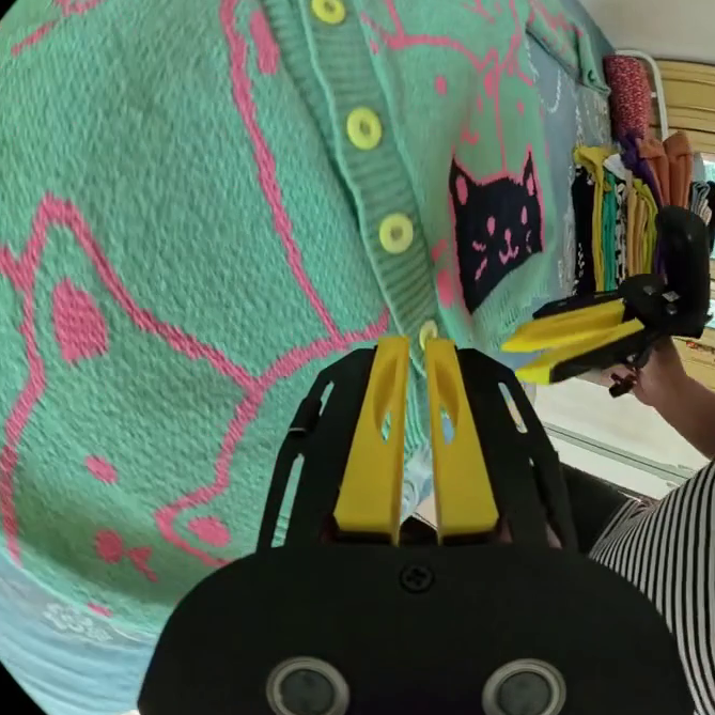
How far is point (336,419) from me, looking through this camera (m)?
roughly 0.090 m
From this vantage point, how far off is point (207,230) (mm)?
roughly 115 mm
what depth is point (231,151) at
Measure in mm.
roughly 107 mm
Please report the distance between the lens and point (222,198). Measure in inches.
roughly 4.5 in
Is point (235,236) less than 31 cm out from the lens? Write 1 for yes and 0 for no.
1
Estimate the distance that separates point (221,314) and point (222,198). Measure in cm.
roughly 5.1 cm
